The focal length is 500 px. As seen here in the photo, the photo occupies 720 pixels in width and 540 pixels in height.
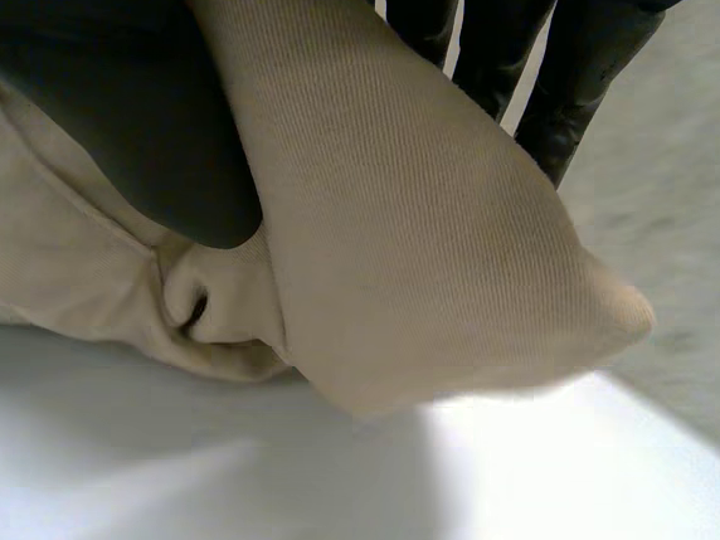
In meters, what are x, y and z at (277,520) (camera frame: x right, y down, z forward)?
(-0.032, 0.096, 0.190)

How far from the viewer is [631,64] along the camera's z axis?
52.5 centimetres

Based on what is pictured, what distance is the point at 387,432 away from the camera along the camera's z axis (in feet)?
0.863

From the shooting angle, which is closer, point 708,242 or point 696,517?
point 696,517

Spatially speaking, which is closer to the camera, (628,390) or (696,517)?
(696,517)

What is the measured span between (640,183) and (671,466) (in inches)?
11.02

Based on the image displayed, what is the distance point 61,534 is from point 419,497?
150mm

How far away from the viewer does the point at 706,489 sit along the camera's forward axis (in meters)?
0.407

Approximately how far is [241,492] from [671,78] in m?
0.558

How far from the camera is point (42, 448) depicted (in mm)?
172

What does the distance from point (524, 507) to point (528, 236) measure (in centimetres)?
21.8

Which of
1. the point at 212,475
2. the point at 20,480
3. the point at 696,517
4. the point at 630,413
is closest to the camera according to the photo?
the point at 20,480

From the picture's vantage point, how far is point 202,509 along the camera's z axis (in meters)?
0.179

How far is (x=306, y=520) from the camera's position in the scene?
0.196 m

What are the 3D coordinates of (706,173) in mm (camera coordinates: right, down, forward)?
(343, -96, 493)

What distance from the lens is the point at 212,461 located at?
199 mm

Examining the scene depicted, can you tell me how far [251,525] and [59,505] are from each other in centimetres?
6.5

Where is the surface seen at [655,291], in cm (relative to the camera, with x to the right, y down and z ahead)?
(30.8, 2.2, 52.2)

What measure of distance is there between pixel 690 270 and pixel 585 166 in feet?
0.490

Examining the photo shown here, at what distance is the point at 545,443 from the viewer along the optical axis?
1.129 ft

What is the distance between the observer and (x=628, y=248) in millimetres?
534

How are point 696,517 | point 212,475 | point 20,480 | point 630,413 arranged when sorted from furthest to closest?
1. point 630,413
2. point 696,517
3. point 212,475
4. point 20,480
